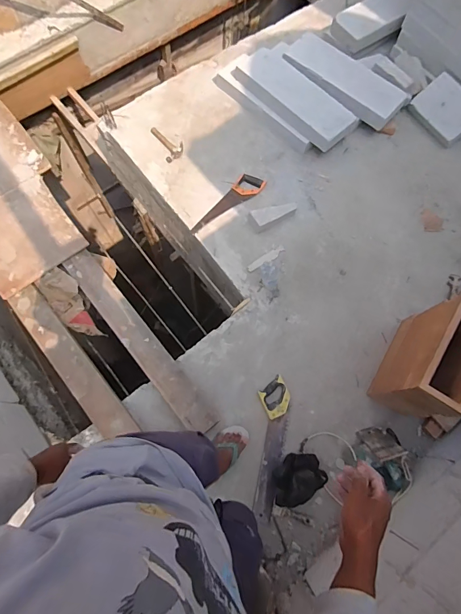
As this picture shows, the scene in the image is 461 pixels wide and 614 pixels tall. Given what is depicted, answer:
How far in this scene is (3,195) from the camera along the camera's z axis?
1.59m

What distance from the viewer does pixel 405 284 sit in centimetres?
155.3

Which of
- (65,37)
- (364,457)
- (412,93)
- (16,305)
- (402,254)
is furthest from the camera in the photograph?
(65,37)

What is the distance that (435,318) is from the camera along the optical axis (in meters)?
1.22

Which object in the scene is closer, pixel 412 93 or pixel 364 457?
pixel 364 457

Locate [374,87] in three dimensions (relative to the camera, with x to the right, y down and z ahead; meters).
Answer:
(0.681, -1.038, 1.728)

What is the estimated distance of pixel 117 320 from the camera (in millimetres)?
1438

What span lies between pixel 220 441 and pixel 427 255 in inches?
47.00

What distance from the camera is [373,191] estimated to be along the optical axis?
1.72m

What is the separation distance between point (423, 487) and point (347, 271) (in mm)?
855

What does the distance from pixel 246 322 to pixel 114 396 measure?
23.01 inches

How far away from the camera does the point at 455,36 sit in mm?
1684

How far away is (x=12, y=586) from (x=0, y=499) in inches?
12.68

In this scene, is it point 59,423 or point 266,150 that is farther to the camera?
point 266,150

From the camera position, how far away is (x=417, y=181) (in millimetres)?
1723

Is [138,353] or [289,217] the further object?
[289,217]

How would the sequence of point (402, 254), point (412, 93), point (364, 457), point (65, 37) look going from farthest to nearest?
point (65, 37)
point (412, 93)
point (402, 254)
point (364, 457)

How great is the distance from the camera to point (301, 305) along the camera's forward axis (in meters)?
1.53

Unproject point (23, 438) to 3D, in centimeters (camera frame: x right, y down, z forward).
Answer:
(-64.4, 41.1, 113.7)

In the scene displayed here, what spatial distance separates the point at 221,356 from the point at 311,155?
105.8 cm

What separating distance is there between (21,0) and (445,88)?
7.660 ft

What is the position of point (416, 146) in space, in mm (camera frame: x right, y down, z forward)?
(888, -766, 1744)

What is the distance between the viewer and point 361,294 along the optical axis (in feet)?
5.12
